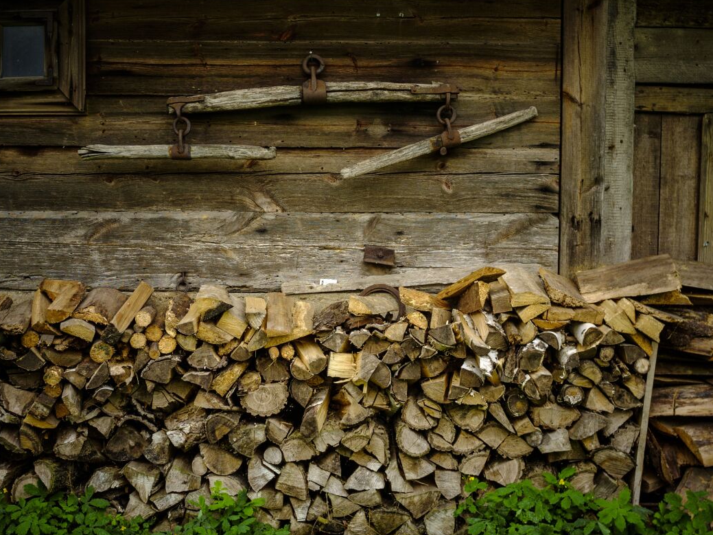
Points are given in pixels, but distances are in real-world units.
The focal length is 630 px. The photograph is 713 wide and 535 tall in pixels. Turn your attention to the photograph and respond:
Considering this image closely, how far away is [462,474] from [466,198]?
4.87ft

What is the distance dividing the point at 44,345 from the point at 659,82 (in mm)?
3599

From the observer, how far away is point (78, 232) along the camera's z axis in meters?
3.52

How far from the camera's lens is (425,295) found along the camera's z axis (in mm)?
3061

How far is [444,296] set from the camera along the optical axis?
3.04m

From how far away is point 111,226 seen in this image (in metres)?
3.52

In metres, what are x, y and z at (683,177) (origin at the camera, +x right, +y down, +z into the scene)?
(1.95, -0.54, 3.73)

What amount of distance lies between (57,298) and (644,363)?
2.73 metres

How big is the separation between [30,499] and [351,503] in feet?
4.93

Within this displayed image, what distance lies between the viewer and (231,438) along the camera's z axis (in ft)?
9.46

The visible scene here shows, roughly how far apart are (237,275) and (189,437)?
988 mm

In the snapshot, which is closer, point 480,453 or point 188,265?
point 480,453

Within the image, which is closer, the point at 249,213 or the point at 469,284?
the point at 469,284

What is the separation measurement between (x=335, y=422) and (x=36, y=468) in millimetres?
1439

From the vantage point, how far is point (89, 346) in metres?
2.91

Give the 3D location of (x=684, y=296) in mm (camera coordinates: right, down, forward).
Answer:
(1575, 137, 3030)

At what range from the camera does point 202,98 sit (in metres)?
3.43

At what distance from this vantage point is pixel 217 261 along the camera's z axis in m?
3.54

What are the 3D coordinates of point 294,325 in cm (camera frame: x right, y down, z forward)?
(-28, 26, 285)

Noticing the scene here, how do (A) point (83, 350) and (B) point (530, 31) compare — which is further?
(B) point (530, 31)

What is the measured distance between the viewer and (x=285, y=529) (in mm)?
2879
